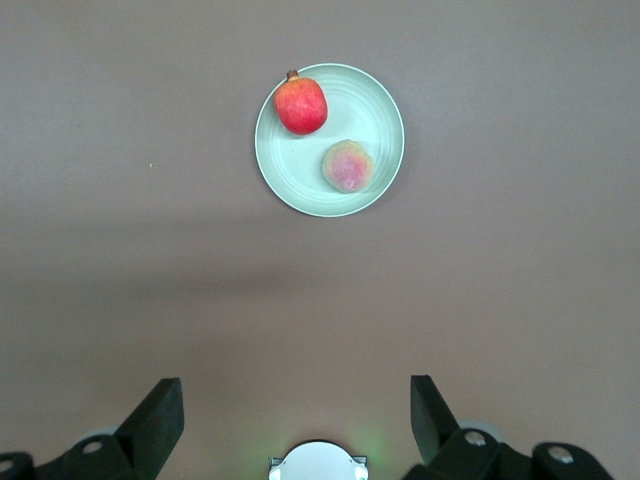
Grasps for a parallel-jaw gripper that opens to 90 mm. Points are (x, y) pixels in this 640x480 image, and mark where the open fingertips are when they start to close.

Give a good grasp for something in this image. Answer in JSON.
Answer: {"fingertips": [[273, 121], [330, 92]]}

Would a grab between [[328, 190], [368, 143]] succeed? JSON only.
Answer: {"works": true}

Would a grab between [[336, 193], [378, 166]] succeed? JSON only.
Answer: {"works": true}

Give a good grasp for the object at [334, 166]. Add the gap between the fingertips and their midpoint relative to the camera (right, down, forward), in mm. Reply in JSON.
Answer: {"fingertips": [[332, 193], [364, 140]], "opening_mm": 90, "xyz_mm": [38, -110, 570]}

